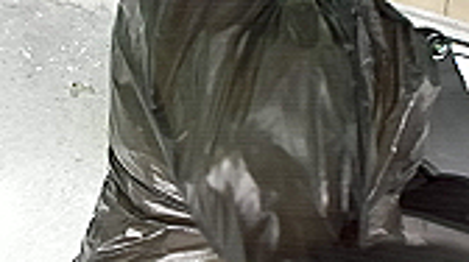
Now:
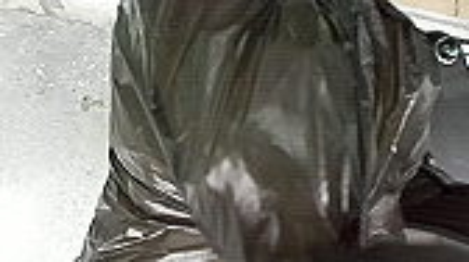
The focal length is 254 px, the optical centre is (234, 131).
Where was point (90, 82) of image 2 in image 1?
[80, 68]
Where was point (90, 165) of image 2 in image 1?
[80, 152]
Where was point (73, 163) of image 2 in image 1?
[62, 149]
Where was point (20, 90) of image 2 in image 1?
[6, 73]
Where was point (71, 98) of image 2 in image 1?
[60, 84]
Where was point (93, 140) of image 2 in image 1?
[83, 127]
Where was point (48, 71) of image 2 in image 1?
[36, 54]
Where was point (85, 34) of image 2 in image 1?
[75, 18]
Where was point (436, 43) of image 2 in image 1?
[427, 39]
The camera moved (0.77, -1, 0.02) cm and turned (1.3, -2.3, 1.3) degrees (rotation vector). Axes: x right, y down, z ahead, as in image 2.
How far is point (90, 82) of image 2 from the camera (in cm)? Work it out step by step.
Same point in image 1: (80, 68)
Lens distortion: small
Without the rotation = (80, 68) rotated by (-1.3, 2.3, -1.3) degrees = (93, 79)
Parallax in x = 93 − 90 = 3 px, too small to triangulate
Depth ≈ 67.2 cm
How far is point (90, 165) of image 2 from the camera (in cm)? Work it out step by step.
Same point in image 1: (80, 152)
Lens distortion: small
Without the rotation = (80, 152) rotated by (-1.3, 2.3, -1.3) degrees = (94, 161)
Parallax in x = 94 − 90 = 4 px, too small to triangulate
Depth ≈ 63.9 cm
